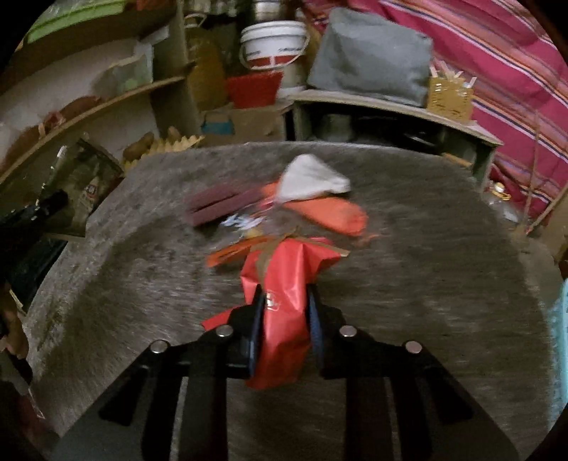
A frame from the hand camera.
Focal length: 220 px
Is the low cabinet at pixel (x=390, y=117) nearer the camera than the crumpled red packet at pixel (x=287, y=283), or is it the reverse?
The closer one is the crumpled red packet.
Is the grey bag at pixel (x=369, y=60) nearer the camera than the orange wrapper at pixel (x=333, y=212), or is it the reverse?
The closer one is the orange wrapper.
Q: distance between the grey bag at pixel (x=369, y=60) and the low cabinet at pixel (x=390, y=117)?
I'd say 9.6 inches.
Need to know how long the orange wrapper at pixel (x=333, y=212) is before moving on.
It's about 3.1 inches long.
